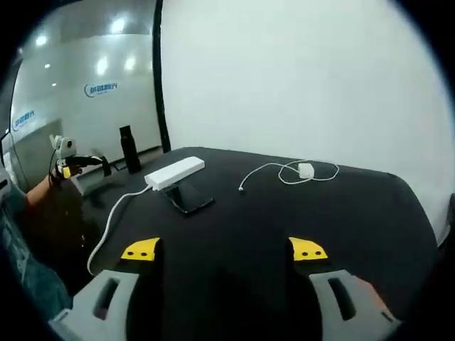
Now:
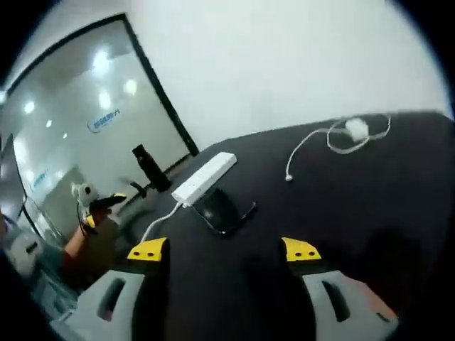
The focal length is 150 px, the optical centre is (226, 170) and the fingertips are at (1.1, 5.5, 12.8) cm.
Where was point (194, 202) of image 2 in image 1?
[163, 188]
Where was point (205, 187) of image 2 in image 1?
[174, 180]
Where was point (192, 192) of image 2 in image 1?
[164, 180]
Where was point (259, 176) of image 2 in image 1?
[218, 182]
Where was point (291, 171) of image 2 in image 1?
[244, 185]
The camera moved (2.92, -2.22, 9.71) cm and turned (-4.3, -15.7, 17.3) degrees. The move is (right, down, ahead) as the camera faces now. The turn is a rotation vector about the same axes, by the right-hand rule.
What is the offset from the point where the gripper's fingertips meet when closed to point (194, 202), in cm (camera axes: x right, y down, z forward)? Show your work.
Match in image 1: (163, 188)
Lens distortion: too large to triangulate
Estimated depth ≈ 36.1 cm
Right of the camera ≈ -8.0 cm
Down from the camera ≈ 7.8 cm
From the fingertips = (right, down, depth) − fingertips = (-8.0, 7.8, 36.1) − (1.1, 5.5, 12.8) = (-9.1, 2.3, 23.3) cm
Is that point where the fingertips would close? no
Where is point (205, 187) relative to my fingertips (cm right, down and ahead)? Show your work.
Match in image 1: (174, 180)
Lens distortion: too large to triangulate
Estimated depth ≈ 37.9 cm
Right of the camera ≈ -5.5 cm
Down from the camera ≈ 4.4 cm
From the fingertips = (right, down, depth) − fingertips = (-5.5, 4.4, 37.9) − (1.1, 5.5, 12.8) = (-6.6, -1.1, 25.1) cm
Is that point where the fingertips would close? no
